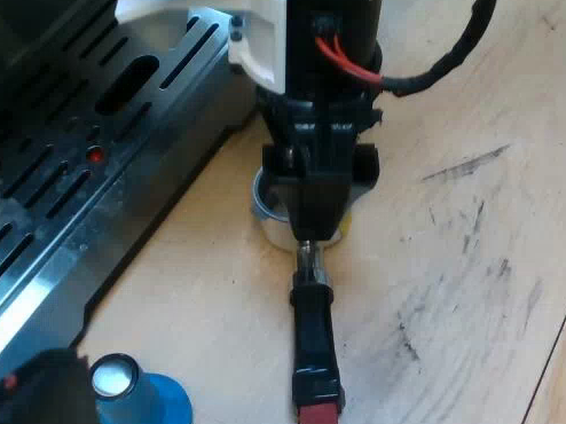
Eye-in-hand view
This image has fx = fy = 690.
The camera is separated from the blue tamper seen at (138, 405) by 331 millimeters.
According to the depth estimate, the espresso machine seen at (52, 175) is 412 millimeters from the camera.
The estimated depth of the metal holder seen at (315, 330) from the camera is 379 millimeters.
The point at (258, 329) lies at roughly 407 millimeters from the camera.
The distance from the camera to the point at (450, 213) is 443 millimeters.
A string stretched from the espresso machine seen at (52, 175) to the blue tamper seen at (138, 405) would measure 153 millimeters.
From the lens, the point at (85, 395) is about 115 millimeters away.
